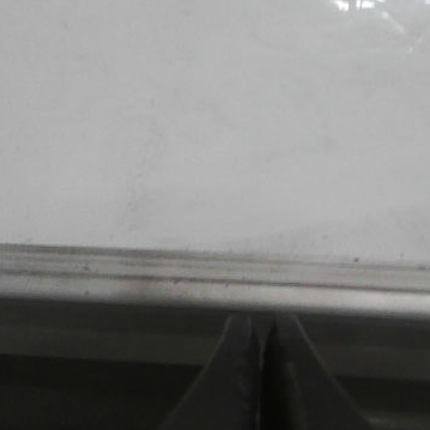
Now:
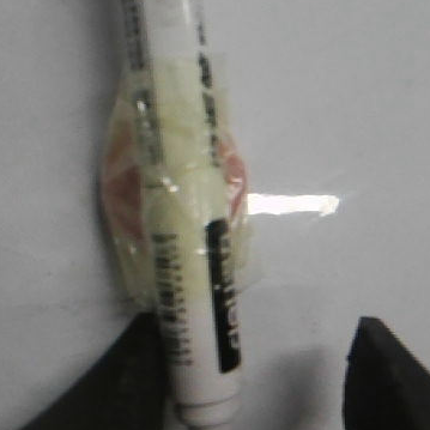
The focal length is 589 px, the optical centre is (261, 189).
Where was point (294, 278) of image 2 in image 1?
out of view
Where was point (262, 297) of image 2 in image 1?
out of view
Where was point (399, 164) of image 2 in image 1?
out of view
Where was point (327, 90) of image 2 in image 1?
out of view
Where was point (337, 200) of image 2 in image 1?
out of view
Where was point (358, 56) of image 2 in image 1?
out of view
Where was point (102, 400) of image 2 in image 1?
on the gripper
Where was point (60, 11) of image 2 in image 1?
out of view
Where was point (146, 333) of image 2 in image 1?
on the gripper
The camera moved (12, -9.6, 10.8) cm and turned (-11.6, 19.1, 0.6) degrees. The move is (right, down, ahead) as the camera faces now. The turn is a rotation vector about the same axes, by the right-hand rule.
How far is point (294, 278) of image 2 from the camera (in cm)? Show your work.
Same point in image 1: out of view, so can't triangulate
Depth by eye ≈ 13.5 cm
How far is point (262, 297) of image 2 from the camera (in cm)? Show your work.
Same point in image 1: out of view, so can't triangulate
Depth by eye ≈ 13.4 cm
